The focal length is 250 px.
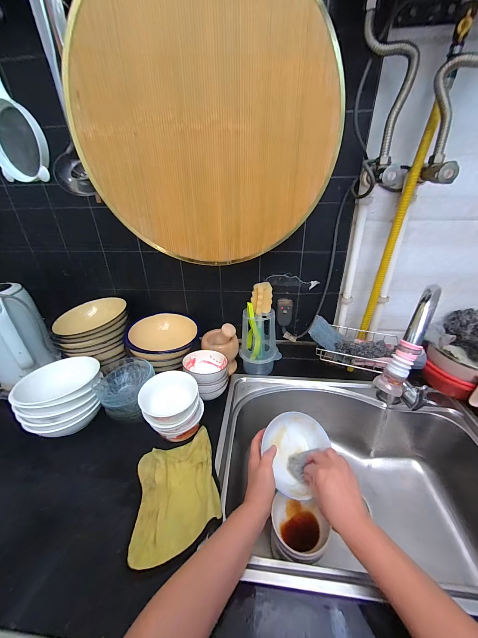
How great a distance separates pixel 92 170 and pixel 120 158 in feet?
0.176

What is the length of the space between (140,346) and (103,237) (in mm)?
323

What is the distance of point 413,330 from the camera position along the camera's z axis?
0.367 meters

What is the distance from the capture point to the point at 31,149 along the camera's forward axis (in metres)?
0.473

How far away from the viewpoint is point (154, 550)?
376 millimetres

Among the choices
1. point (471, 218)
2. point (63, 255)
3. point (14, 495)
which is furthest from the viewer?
point (14, 495)

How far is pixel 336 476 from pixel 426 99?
27.73 inches

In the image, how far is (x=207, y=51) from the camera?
1.249 feet

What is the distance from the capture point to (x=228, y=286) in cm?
70.7

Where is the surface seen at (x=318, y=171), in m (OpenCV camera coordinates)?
(0.151, -0.282, 0.474)

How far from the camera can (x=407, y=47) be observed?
0.397 metres

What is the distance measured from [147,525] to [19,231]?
80.4 cm

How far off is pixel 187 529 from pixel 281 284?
547mm

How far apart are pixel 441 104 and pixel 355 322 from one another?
46.5 cm

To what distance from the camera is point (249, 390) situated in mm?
670

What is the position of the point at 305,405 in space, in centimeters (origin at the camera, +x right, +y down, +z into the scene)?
(18.6, 24.0, 69.3)

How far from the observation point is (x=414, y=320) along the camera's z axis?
0.370 meters

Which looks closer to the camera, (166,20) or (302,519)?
(166,20)

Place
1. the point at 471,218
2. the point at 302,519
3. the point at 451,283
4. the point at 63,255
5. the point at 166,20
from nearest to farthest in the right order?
the point at 166,20, the point at 302,519, the point at 471,218, the point at 451,283, the point at 63,255

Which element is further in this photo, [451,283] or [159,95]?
[451,283]

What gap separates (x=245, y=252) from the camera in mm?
535

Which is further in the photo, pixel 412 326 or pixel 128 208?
pixel 128 208

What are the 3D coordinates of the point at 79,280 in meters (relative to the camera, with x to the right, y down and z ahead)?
(-0.477, -0.114, 0.744)
